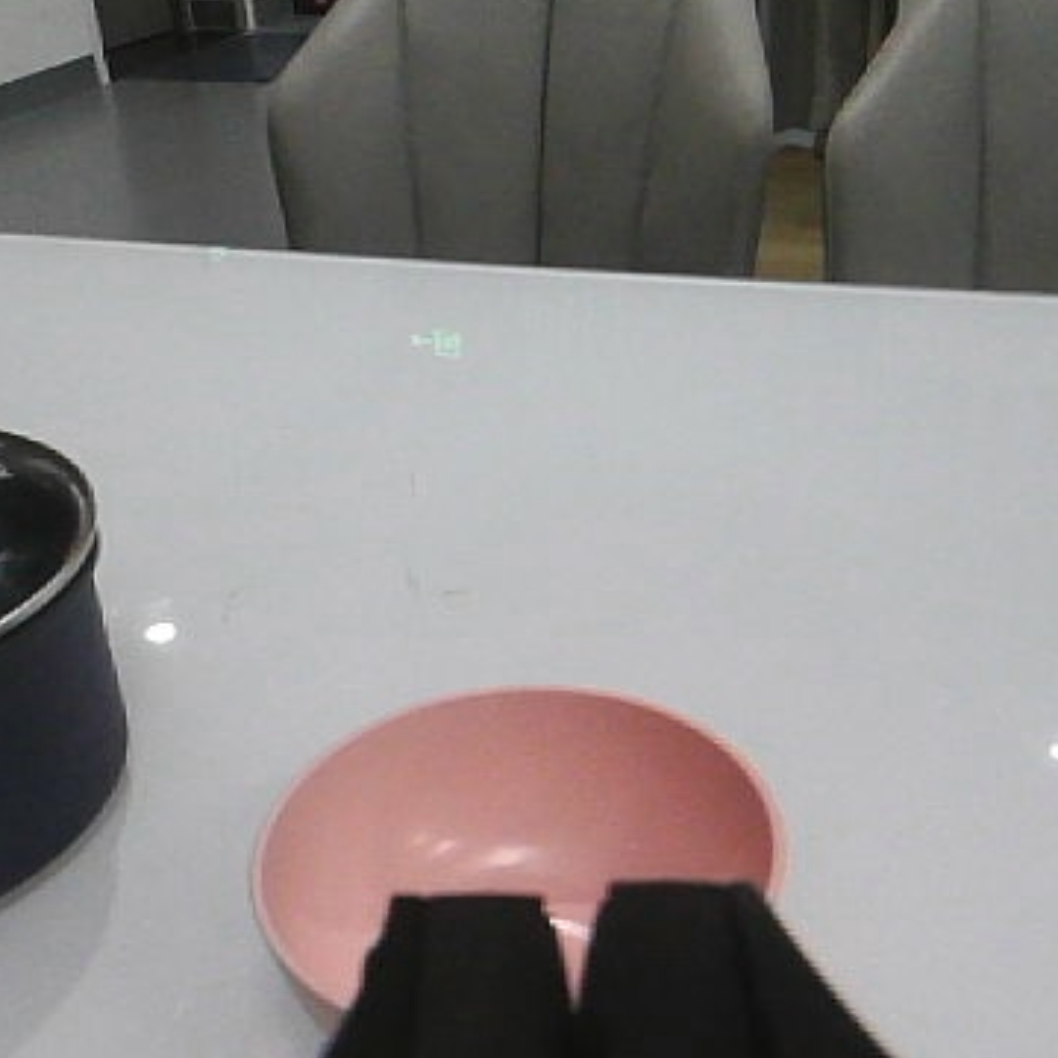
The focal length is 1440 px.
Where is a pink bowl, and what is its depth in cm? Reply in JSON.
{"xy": [545, 792], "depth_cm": 42.6}
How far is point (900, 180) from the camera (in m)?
1.165
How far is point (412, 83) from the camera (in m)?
1.360
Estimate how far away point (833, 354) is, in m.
0.797
